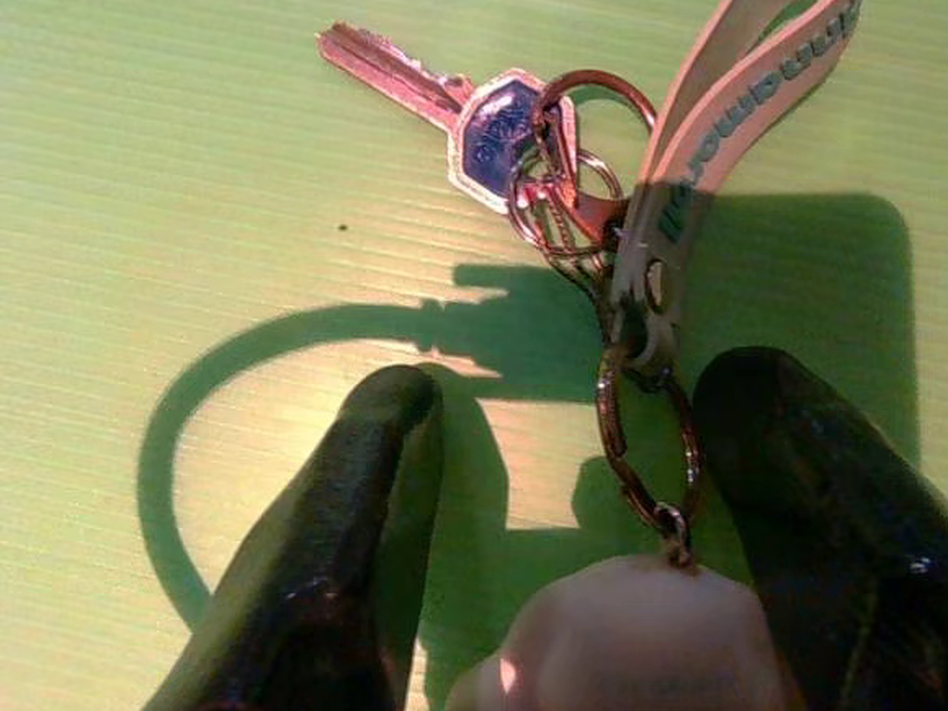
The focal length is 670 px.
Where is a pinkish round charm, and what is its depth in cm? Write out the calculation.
Pixel: (621, 654)
Endpoints: (496, 652), (775, 652)
Span in pixels = 775 - 496 = 279 px
True span ≈ 3.6 cm
Depth = focal length × true span / span in pixels = 670 × 3.6 / 279 = 8.6 cm
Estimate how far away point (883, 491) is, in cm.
6.6
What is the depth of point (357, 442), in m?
0.078
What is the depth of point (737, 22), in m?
0.094
